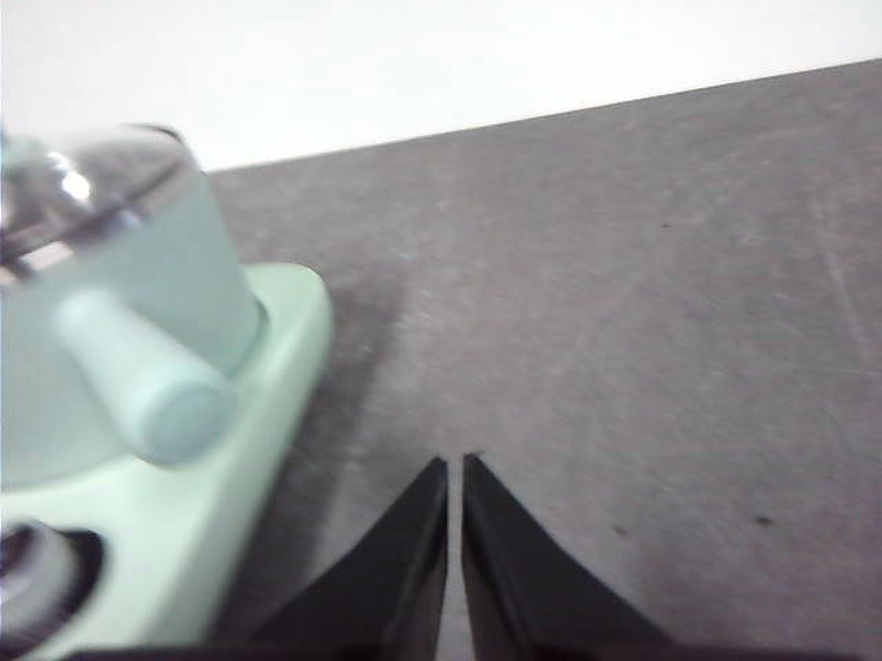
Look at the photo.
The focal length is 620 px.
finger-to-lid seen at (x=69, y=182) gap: 221 millimetres
